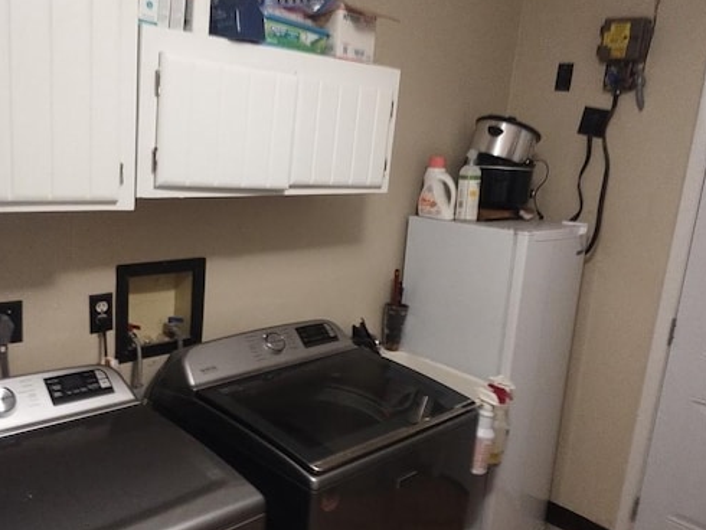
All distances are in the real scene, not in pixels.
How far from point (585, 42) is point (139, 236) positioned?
1.96 m

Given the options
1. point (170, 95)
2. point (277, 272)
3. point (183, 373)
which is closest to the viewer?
point (170, 95)

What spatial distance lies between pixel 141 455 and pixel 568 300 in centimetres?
176

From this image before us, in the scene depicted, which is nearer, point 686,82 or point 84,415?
point 84,415

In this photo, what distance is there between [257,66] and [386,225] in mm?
1036

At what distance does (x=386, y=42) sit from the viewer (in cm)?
230

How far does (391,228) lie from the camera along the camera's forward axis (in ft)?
8.16

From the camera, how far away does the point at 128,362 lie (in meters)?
1.77

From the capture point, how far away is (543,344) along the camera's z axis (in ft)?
8.01

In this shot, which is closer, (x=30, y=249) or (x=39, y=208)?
(x=39, y=208)

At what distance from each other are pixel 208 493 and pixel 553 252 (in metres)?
1.56

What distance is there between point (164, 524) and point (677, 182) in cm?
219

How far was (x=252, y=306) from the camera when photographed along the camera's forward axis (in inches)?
80.8

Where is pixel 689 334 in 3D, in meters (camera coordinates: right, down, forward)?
(1.26, 0.26, 2.50)

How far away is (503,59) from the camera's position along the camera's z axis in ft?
9.33

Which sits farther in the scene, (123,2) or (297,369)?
(297,369)

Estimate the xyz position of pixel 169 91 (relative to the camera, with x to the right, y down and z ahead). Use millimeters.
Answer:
(-389, -366, 1380)

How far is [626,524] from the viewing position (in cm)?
269

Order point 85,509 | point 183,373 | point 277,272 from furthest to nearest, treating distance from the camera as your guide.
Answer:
point 277,272 → point 183,373 → point 85,509

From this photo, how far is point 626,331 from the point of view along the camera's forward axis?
266 centimetres

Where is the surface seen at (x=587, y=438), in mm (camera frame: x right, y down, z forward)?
(988, 736, 2789)

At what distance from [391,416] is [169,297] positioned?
2.36 feet

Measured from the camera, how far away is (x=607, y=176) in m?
2.66
